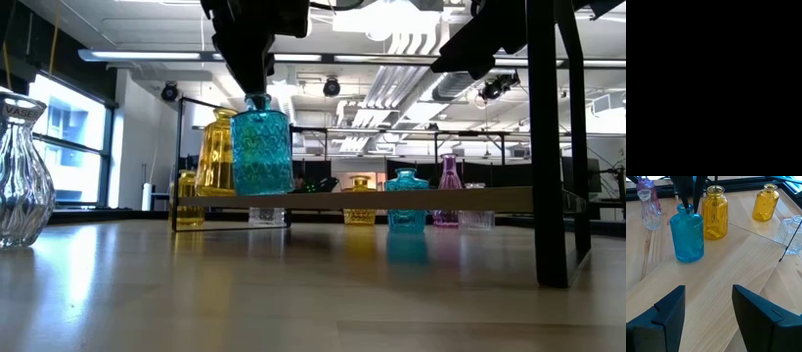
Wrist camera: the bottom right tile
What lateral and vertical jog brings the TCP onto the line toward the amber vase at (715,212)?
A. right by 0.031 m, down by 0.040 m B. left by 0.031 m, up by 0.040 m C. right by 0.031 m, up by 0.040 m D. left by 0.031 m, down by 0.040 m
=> C
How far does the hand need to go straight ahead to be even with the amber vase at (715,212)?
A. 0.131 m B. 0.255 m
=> B
